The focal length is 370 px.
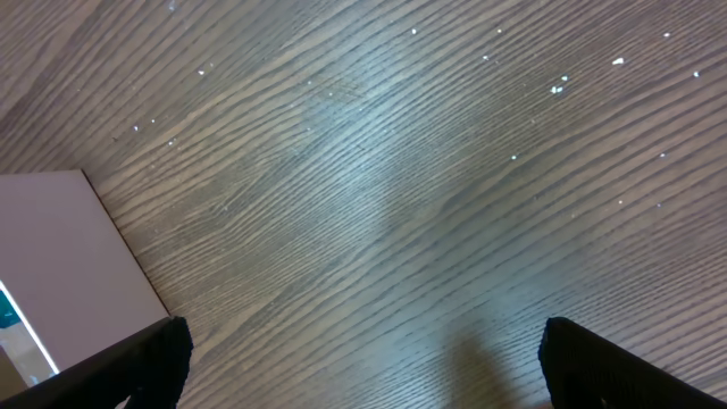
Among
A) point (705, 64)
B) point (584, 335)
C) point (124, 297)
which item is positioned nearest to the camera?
point (584, 335)

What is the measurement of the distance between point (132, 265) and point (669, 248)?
0.430 m

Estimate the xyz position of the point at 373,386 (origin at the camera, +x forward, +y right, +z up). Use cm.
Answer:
(31.6, 1.1, -15.9)

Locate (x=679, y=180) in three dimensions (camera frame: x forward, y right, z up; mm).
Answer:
(258, 226, 16)

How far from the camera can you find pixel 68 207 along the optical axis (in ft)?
0.959

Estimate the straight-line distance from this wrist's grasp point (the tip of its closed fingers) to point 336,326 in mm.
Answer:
229

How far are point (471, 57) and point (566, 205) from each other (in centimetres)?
12.9

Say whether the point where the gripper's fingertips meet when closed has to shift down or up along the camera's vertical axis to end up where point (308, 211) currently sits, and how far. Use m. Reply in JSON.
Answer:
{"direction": "up", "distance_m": 0.028}

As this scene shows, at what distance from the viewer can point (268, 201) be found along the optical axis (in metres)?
0.304

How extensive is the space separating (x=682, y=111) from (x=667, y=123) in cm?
1.1

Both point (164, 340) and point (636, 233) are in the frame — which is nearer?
point (164, 340)

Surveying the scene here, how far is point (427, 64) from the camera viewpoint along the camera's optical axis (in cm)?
27.0

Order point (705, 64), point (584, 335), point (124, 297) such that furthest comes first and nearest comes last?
point (124, 297), point (705, 64), point (584, 335)

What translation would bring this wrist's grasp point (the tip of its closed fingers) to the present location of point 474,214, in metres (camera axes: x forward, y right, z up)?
(0.187, 0.088, 0.026)

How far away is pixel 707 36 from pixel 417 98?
192 millimetres

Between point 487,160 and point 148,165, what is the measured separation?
0.280 meters

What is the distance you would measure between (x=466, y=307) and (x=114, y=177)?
31.9 cm

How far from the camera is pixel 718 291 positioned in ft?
0.871

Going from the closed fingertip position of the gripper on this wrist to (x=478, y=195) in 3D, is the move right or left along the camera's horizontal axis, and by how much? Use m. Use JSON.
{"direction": "right", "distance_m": 0.090}

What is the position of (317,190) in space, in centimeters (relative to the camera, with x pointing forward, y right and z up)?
(29.7, -3.4, 1.0)

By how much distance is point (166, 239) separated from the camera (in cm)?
32.2

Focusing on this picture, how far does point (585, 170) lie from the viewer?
26.6 centimetres

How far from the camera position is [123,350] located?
0.073 m

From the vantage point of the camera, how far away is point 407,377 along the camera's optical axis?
1.019ft

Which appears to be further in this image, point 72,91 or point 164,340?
point 72,91

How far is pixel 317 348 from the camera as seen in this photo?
0.318 m
